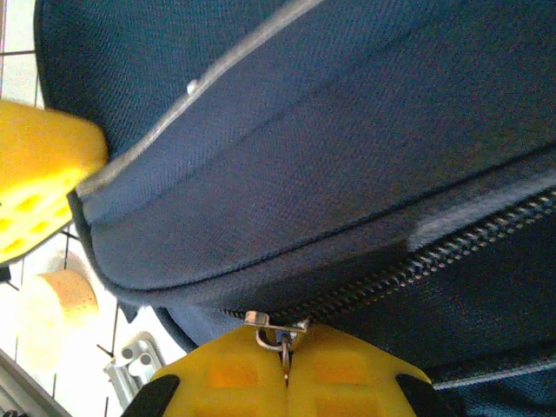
Along the camera's viewing axis, the navy cloth near 348,130 is 88 mm out.
The camera depth at the zipper near 452,243 is 81 mm.
The point at 421,305 is at a depth of 114 mm.
Looking through the camera, the point at 308,163 is about 91 mm away.
In camera coordinates, the point at 319,355 has a depth of 71 mm.
